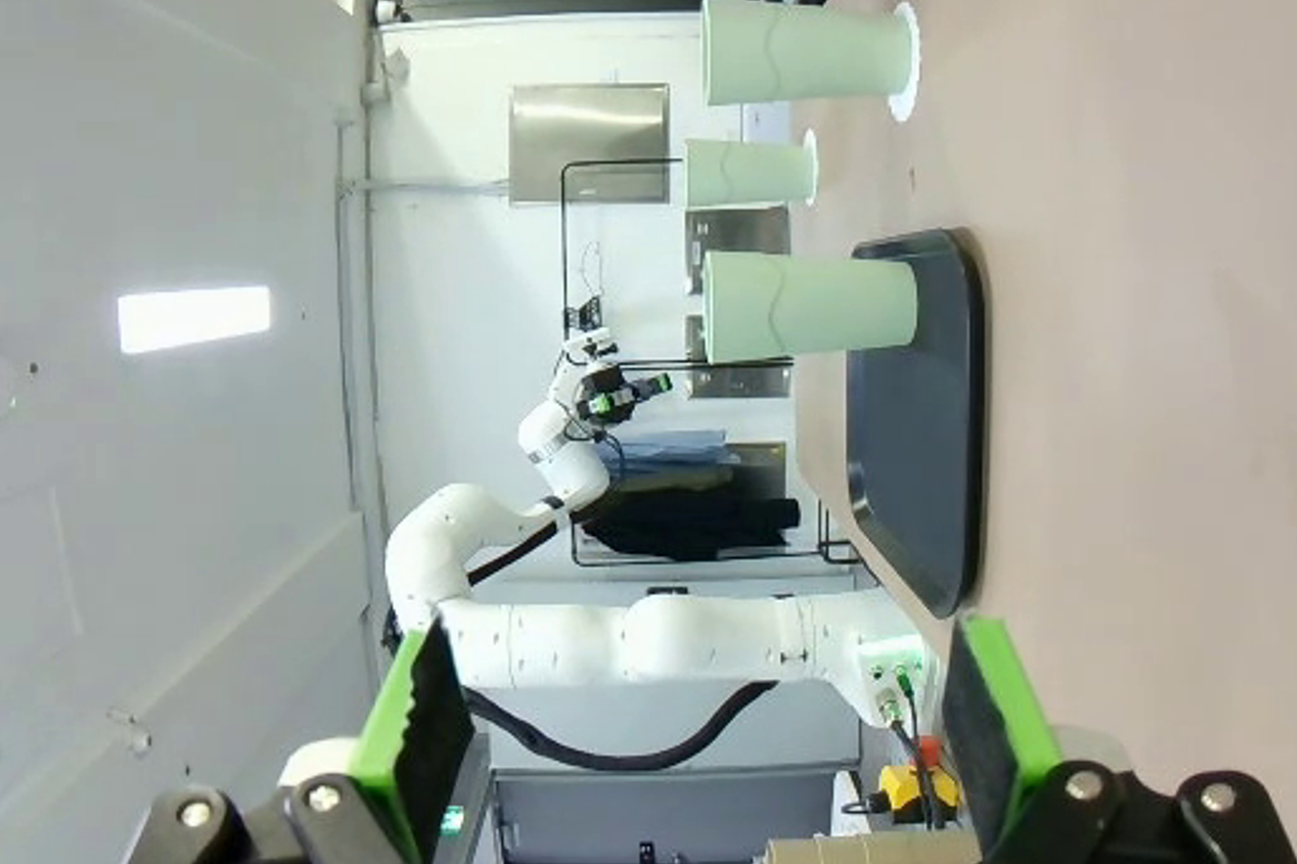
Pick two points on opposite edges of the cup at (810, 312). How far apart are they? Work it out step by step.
Physical span ~ 6.9 cm
Edge pixels: (810, 258), (810, 351)
Span in pixels = 351 - 258 = 93 px
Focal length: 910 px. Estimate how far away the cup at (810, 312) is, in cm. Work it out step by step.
Distance = focal length * physical span / span in pixels = 910 * 6.9 / 93 = 67.5 cm
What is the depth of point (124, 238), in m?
2.271
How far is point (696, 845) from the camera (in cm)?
491.7
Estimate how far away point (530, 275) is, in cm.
433.0
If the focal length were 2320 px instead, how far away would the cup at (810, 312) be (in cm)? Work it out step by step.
Distance = focal length * physical span / span in pixels = 2320 * 6.9 / 93 = 172.1 cm
